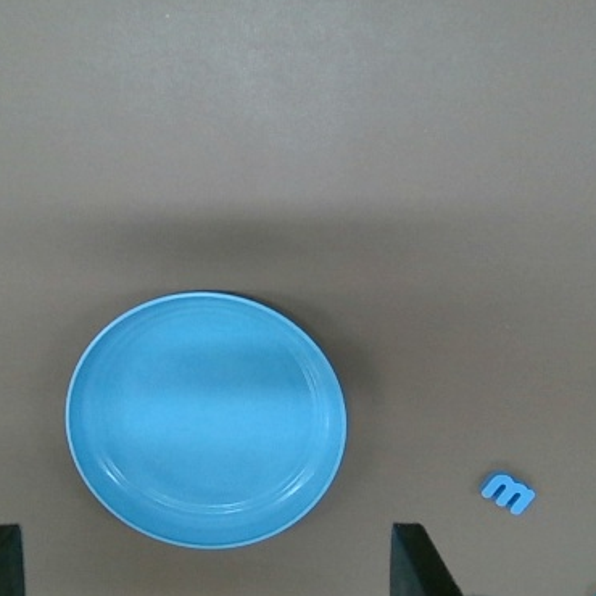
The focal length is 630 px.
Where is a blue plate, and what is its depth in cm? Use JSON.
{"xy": [208, 416], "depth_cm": 45.7}
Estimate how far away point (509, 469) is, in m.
0.468
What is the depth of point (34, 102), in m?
0.409
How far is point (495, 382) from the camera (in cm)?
45.1
